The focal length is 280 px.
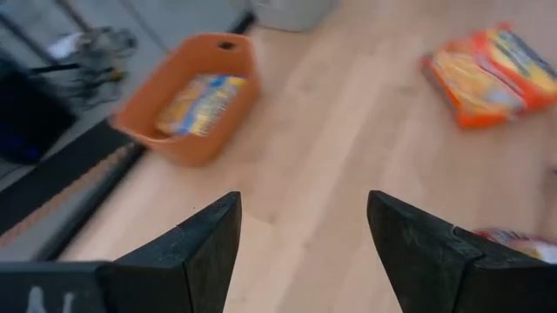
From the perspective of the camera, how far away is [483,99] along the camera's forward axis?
1.048 ft

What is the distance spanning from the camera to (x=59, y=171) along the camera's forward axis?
5.974 ft

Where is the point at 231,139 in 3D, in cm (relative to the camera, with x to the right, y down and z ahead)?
(-7.3, -2.9, 41.9)

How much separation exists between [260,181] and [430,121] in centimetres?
22.6

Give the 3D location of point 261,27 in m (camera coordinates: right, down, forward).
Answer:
(-0.039, -0.270, 0.575)

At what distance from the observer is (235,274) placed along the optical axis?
0.994 feet

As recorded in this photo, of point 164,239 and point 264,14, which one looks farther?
point 264,14

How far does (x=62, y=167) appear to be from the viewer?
1.839 m

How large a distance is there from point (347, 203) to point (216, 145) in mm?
192

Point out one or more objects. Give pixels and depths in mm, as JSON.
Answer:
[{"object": "orange bin", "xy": [188, 109], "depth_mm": 428}]

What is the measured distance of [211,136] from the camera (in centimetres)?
37.3

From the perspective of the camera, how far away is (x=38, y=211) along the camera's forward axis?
1657 mm

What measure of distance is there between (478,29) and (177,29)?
2.624 meters

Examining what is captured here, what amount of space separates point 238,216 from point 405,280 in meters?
0.056

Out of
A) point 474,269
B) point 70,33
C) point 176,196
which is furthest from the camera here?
point 70,33

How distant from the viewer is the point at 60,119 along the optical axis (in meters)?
2.045

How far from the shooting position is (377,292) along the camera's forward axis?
25.9cm

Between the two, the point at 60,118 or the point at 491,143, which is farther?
the point at 60,118
